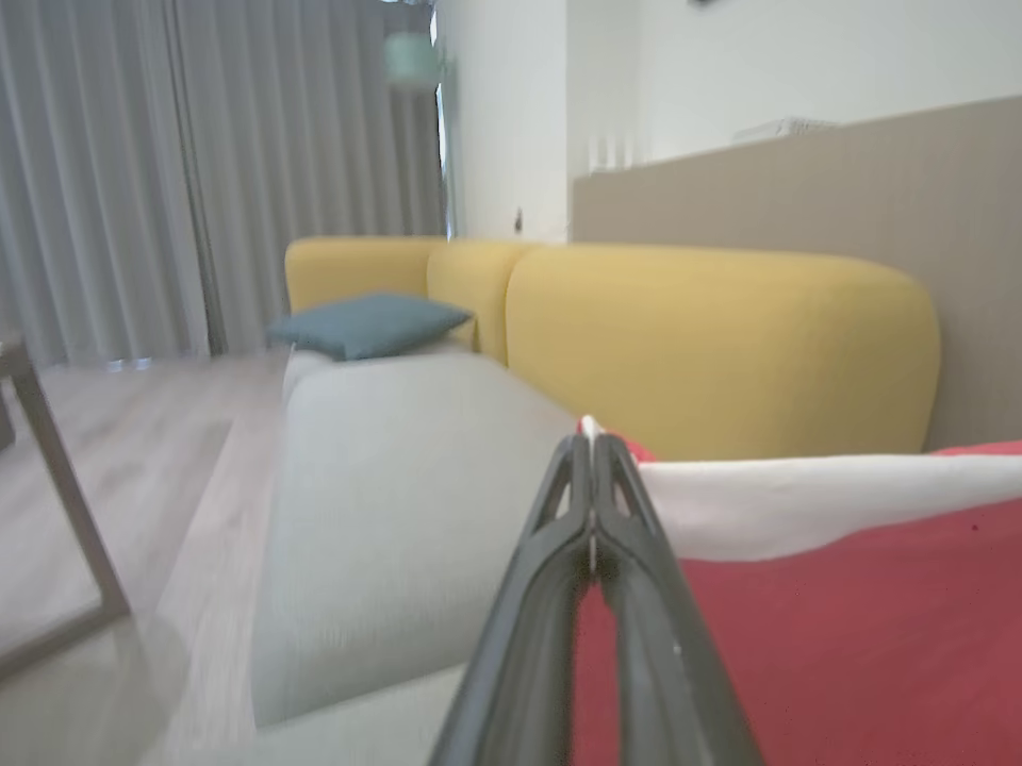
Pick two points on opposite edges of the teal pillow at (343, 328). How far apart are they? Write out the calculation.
Actual span ≈ 60.3 cm
Edges: (273, 338), (469, 313)
Span in the image = √((469 − 273)² + (338 − 313)²) = 198 px
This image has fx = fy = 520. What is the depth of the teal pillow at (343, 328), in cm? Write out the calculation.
Depth = focal length × actual span ÷ span in the image = 520 × 60.3 ÷ 198 = 158.4 cm
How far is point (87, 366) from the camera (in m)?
2.784
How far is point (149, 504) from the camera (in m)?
1.388
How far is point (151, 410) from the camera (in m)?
2.129
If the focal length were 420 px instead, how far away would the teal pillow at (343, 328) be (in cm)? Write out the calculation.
Depth = focal length × actual span ÷ span in the image = 420 × 60.3 ÷ 198 = 127.9 cm
